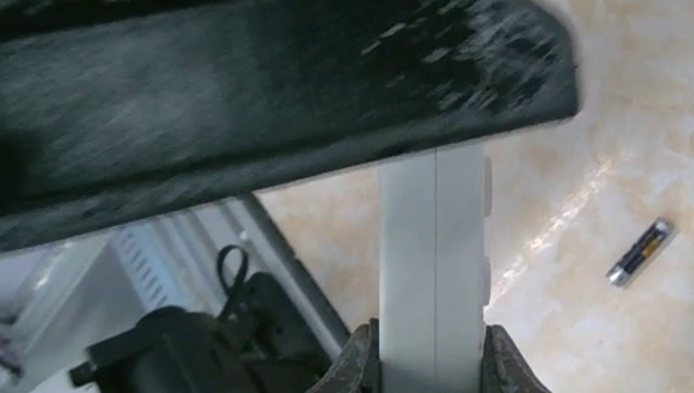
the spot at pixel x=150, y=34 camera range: 7 cm
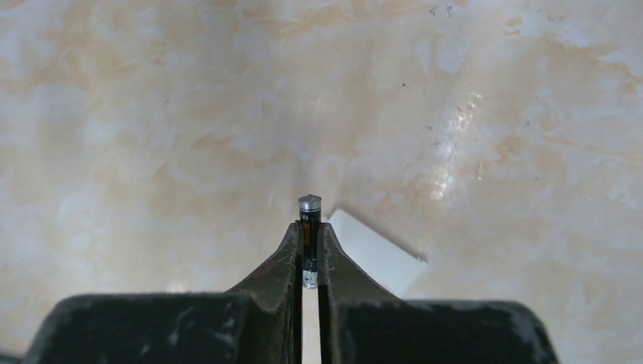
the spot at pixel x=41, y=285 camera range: 21 cm
